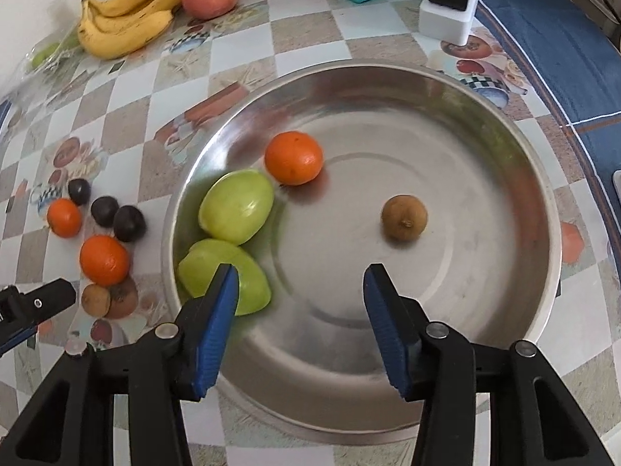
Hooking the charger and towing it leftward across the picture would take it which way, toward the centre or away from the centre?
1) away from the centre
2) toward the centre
2)
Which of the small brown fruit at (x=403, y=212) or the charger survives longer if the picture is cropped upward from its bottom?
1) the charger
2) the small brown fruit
1)
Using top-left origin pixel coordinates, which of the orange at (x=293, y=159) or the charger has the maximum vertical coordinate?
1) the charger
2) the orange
2)
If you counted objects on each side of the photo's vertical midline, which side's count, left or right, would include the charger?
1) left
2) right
2)
